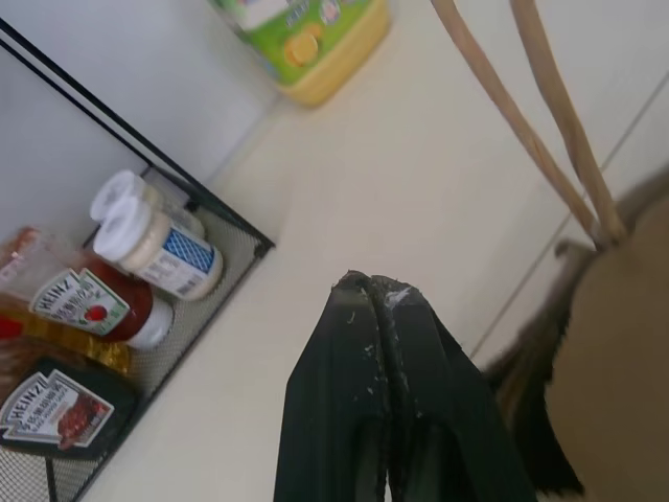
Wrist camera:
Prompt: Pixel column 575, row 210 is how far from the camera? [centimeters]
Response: 22.4

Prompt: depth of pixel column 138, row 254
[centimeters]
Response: 32.3

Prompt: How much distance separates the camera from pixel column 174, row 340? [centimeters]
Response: 37.0

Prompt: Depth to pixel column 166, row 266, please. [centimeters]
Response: 33.6

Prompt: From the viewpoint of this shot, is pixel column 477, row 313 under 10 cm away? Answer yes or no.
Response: No.

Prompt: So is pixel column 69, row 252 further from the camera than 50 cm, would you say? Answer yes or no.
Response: No.

